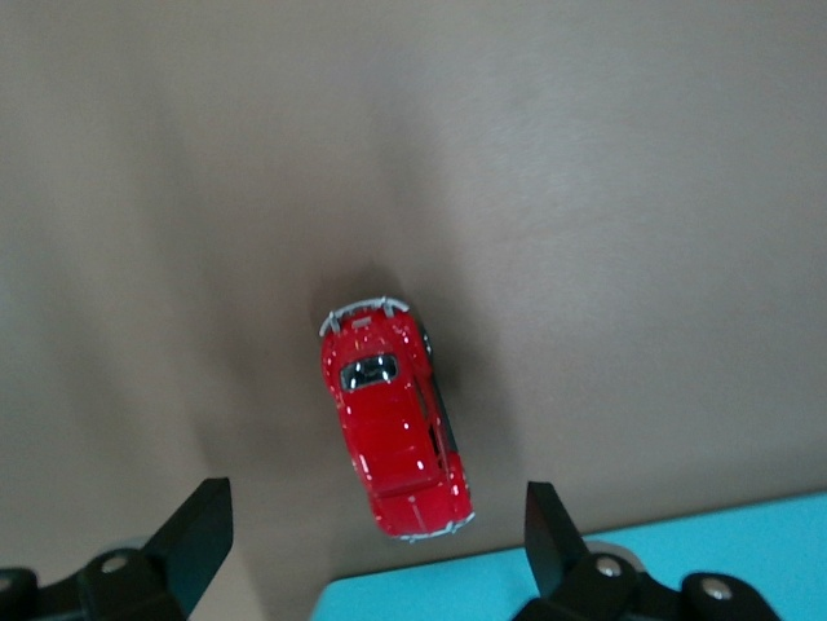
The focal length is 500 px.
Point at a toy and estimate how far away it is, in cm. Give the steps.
Pixel: (377, 355)
Edges: (361, 302), (423, 537)
Apparent size = sqrt((423 - 361)^2 + (537 - 302)^2) = 243 px
True size: about 10.0 cm
Distance from the camera = focal length * true size / apparent size = 500 * 10.0 / 243 = 20.6 cm
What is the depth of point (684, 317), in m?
0.215
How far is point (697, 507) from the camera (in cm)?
23.5
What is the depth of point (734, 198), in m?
0.203
